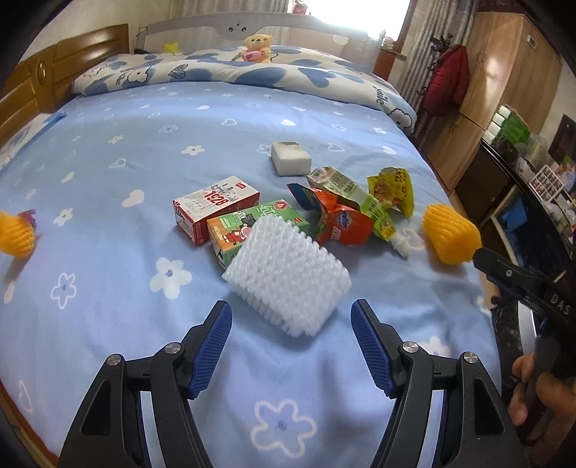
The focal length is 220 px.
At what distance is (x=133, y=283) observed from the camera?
16.6 centimetres

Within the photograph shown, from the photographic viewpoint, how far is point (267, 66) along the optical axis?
0.643 m

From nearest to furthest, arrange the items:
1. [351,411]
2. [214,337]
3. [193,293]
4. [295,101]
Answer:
[214,337] → [351,411] → [193,293] → [295,101]

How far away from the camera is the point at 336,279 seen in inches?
5.77

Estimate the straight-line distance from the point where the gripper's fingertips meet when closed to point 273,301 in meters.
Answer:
0.014

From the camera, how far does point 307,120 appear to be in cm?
46.0

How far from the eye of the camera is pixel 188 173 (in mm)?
279

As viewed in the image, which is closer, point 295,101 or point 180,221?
point 180,221

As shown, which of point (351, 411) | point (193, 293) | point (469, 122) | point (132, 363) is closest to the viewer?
point (132, 363)

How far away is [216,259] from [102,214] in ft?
0.583

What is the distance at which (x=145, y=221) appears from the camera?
0.704 feet

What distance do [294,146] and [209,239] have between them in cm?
18.9

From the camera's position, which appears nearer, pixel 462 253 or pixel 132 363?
pixel 132 363

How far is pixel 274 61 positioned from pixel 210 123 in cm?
65.5

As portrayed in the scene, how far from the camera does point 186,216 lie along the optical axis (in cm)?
18.9

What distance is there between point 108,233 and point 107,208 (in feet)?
0.161

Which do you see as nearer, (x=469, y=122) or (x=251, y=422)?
(x=251, y=422)

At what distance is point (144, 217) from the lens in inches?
8.55

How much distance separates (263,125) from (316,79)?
0.436 metres

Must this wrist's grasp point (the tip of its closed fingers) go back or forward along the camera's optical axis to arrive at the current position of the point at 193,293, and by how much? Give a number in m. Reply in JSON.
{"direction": "forward", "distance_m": 0.038}

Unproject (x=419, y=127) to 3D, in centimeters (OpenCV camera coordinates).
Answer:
(108.6, -104.1, 153.1)

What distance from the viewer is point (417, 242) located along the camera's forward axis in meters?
0.240

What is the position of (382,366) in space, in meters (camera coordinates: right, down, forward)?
(0.035, 0.045, 0.076)

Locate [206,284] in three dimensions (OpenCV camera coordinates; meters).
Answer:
(-0.069, 0.027, 0.175)

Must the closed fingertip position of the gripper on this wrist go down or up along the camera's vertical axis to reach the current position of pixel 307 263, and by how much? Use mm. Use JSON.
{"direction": "up", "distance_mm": 27}

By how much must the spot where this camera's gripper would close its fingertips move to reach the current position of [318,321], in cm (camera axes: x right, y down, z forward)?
(1.8, 1.2, 1.5)

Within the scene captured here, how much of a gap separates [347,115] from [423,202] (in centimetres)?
39.4
